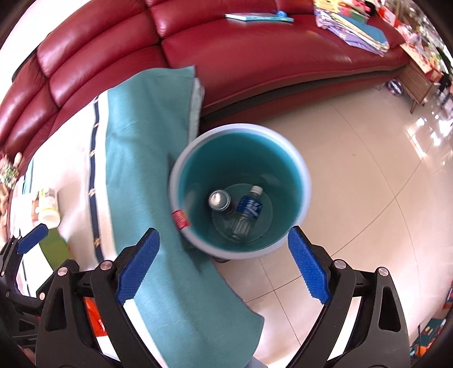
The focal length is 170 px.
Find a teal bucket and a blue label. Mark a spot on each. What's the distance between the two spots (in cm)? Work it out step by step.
Teal bucket: pixel (230, 155), depth ≈ 37.7 cm
Blue label: pixel (249, 206), depth ≈ 44.4 cm
Offset in the image plane ≈ 13.1 cm
Depth offset = 44.4 - 37.7 = 6.7 cm
Distance = √(offset in the image plane² + depth offset²) = √(13.1² + 6.7²) = 14.7 cm
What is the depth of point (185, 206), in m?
0.31
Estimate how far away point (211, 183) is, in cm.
44.1
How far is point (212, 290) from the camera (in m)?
0.25
